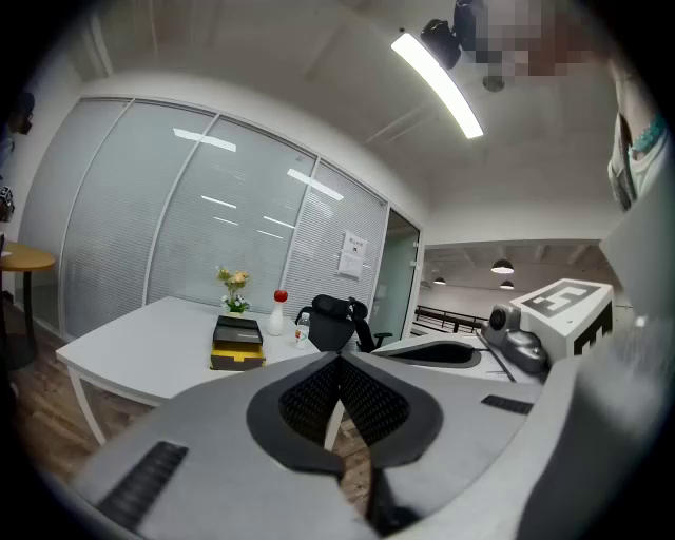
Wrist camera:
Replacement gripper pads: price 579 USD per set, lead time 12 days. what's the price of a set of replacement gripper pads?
579 USD
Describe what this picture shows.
A fisheye view past grey gripper jaws with black pads, looking into an office with a white table, a black office chair and frosted glass partitions with blinds.
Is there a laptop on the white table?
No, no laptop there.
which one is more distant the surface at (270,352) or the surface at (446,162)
surface at (446,162)
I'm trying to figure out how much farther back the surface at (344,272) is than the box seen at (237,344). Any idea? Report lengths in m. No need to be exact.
1.2
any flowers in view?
Yes, yellowish ones on the table.
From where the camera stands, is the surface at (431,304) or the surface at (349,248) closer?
surface at (349,248)
